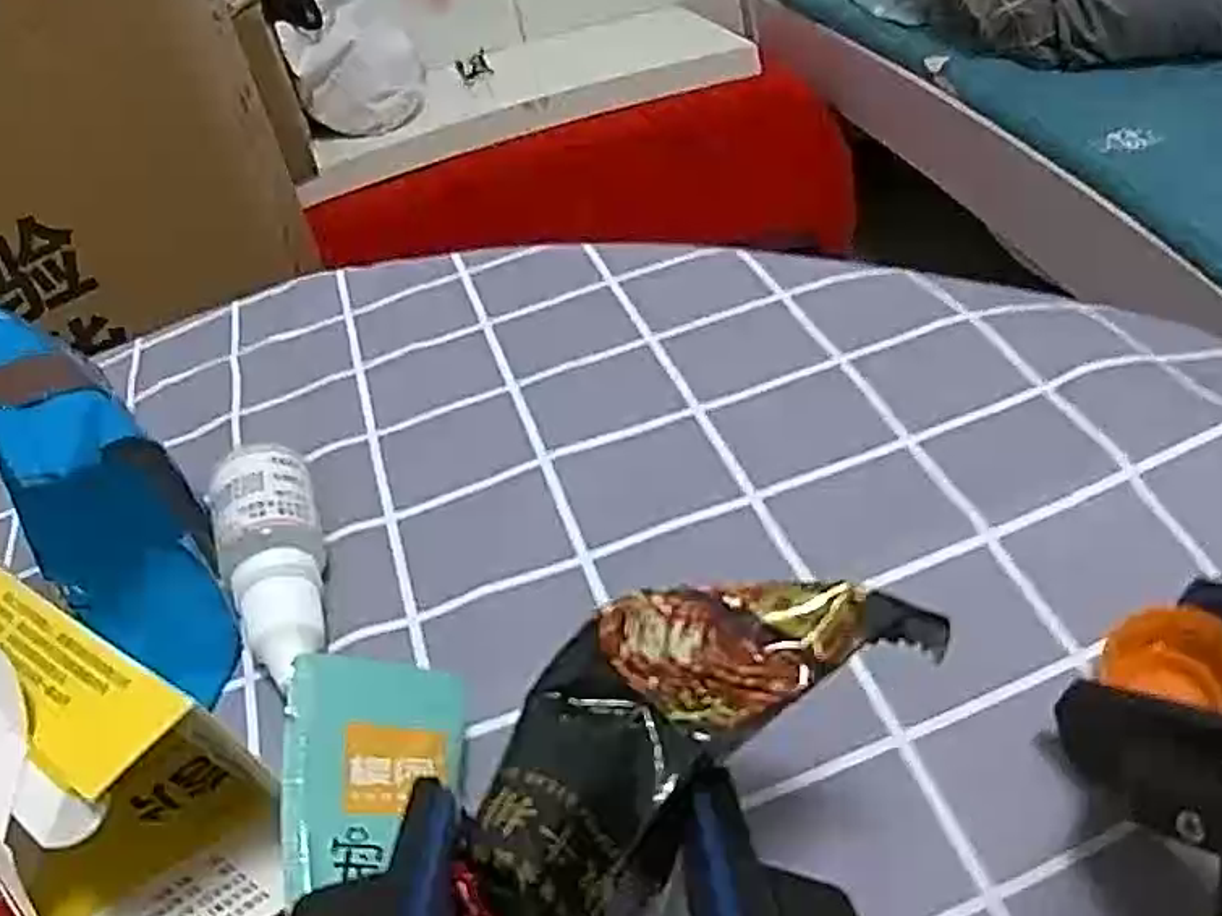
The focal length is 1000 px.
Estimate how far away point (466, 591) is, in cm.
21.1
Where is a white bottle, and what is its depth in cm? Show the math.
Location: (266, 526)
Opposite edges: (226, 584), (325, 562)
Apparent span = sqrt((325 - 226)^2 + (584 - 562)^2) = 101 px
Physical span: about 2.2 cm
Distance from the camera = focal length * physical span / apparent span = 1000 * 2.2 / 101 = 21.8 cm
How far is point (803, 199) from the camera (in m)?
1.409
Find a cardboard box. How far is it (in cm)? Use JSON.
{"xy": [38, 167], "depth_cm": 77.2}
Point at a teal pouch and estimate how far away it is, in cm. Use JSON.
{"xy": [361, 767], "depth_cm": 15.6}
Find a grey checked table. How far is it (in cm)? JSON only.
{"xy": [717, 442], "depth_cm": 22.5}
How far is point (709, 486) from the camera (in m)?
0.217
